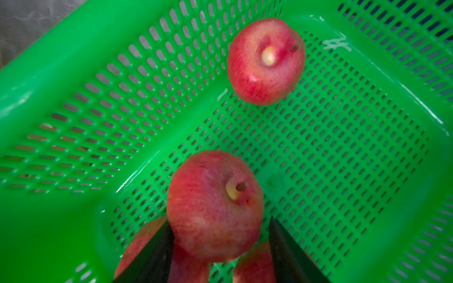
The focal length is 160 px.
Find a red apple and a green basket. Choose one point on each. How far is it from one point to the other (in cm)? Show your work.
Red apple: at (266, 55), depth ≈ 11.2 cm
Green basket: at (315, 142), depth ≈ 15.4 cm
Difference across the image ≈ 8.3 cm
Depth difference = 15.4 − 11.2 = 4.2 cm
Distance = √(difference across the image² + depth difference²) = √(8.3² + 4.2²) = 9.3 cm
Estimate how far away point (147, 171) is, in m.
0.15
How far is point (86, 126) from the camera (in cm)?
9.8
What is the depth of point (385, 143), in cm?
15.1
